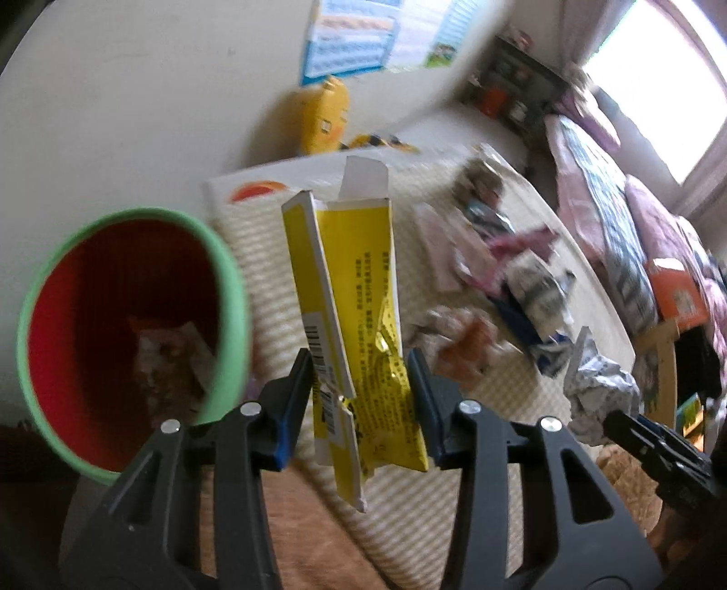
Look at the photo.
**Depth to pixel (340,285), please. Use inches.**
Roughly 3.4 inches from the viewpoint.

**please estimate depth for pixel (377,320)
Use inches.**
3.5 inches.

**I need to know: is pixel (270,452) over 1 inch from the camera?**
Yes

**Tell me the distance from the camera to pixel (185,236). Use inches.**
Looks like 8.2 inches.

**I want to know how far pixel (140,390) is from the camera. Use inches.**
Maybe 10.4 inches.

**what is distance of pixel (336,263) to the camera
Use inches.**
Roughly 3.4 inches from the viewpoint.

**What's the depth of pixel (357,190) in this frame, in inches?**
Close to 3.9 inches.

